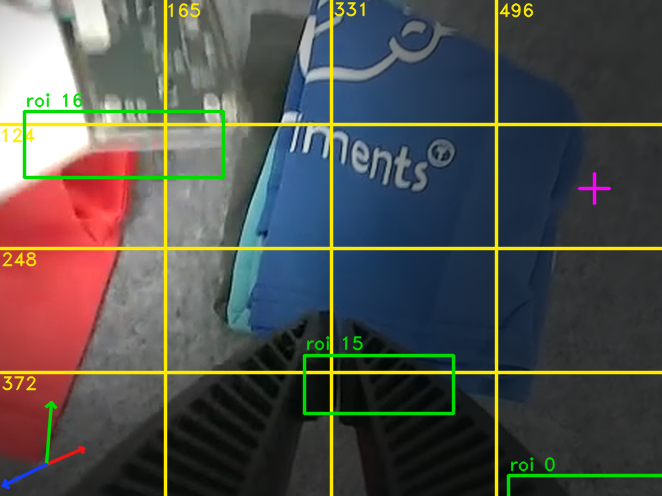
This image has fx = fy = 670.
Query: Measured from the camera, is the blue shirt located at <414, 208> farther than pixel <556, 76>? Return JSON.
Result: {"value": false}
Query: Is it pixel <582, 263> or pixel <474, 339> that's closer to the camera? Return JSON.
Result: {"value": "pixel <474, 339>"}
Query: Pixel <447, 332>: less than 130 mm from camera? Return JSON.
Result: {"value": false}
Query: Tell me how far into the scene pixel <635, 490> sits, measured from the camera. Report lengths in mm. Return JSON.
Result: {"value_mm": 373}
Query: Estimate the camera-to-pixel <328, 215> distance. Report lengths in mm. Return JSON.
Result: {"value_mm": 288}
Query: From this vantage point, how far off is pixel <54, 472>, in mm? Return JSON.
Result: {"value_mm": 283}
